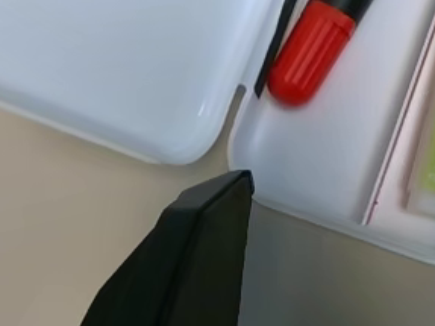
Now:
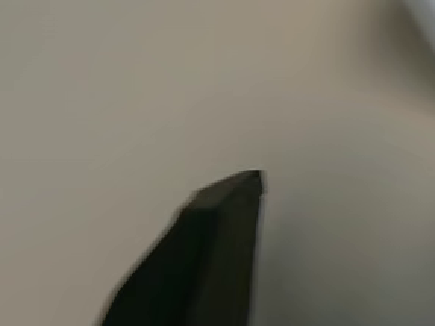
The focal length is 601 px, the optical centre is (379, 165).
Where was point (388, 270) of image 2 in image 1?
out of view
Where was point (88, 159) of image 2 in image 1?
out of view
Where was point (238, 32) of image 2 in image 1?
out of view
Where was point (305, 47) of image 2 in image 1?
out of view
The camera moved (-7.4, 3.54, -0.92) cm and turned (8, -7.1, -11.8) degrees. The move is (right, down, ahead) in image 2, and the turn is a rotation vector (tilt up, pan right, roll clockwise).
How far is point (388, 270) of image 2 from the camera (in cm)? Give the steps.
Same point in image 1: out of view, so can't triangulate
Estimated depth ≈ 19.6 cm
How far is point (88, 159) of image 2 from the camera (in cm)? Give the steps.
Same point in image 1: out of view, so can't triangulate
Estimated depth ≈ 21.4 cm
